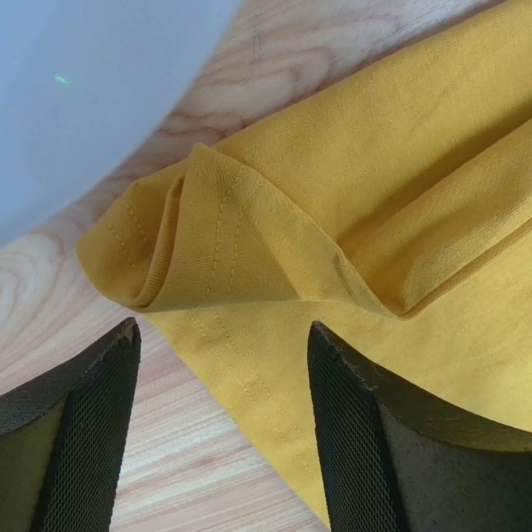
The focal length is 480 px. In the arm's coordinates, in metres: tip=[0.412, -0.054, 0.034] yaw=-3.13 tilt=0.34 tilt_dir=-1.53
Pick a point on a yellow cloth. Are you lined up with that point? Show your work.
Yellow cloth: at (445, 211)
Spot straight below the gripper: (223, 290)
Gap right in the picture ≈ 0.062 m
Gap up in the picture ≈ 0.038 m
Picture right, in the arm's axes = (cos(yaw), sin(yaw)) = (cos(-3.13), sin(-3.13)) = (-1.000, -0.012)
Picture up, in the arm's axes = (-sin(yaw), cos(yaw)) = (0.012, -1.000)
Move = gap right × picture right + gap up × picture up = 0.062 × (-1.000, -0.012) + 0.038 × (0.012, -1.000) = (-0.062, -0.039) m
Target = tip + move = (0.412, -0.054) + (-0.062, -0.039) = (0.350, -0.093) m
Length of the move = √((-0.062)² + (-0.039)²) = 0.073 m
Lined up (within 0.02 m)? 0.073 ≥ 0.02, so no
